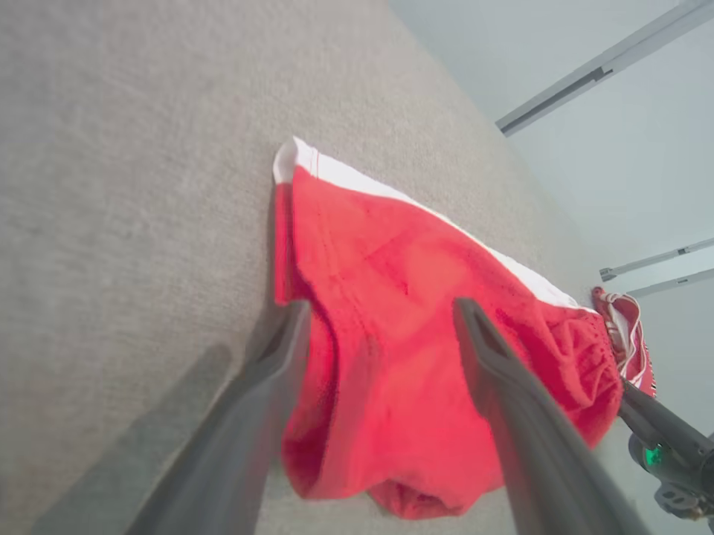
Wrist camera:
Q: Pick the nearer of the spot at 392,254 and the spot at 425,450.
a) the spot at 425,450 b) the spot at 392,254
A: a
Q: Pick the nearer of the spot at 172,371 and the spot at 169,102.
a) the spot at 172,371 b) the spot at 169,102
A: a
Q: I want to know how far the spot at 4,35 is from the camera.
a) 0.167 m b) 0.234 m c) 0.119 m
A: c
Q: the camera and the spot at 21,27 less than 0.06 m apart?
a) No b) Yes
A: a
Q: Can you tell how far the spot at 165,452 is from the camera?
a) 0.235 m b) 0.473 m c) 0.117 m
A: c
Q: What is the direct line distance between the spot at 4,35 and the spot at 425,450?
a) 0.144 m b) 0.206 m
A: b
